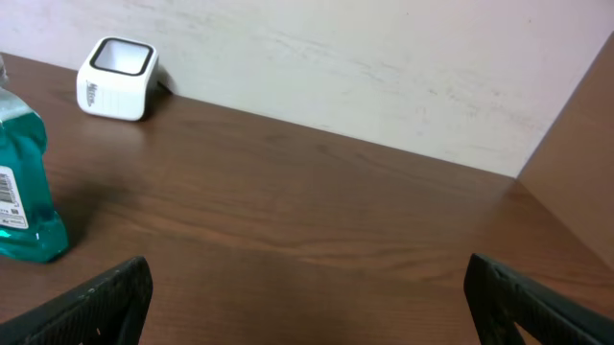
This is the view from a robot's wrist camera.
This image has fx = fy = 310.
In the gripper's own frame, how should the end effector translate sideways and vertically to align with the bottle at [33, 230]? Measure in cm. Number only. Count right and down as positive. (-19.7, 6.1)
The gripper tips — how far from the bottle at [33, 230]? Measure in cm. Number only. 23.4
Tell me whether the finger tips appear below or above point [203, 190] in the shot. below
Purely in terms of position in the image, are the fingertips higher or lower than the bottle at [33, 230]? lower
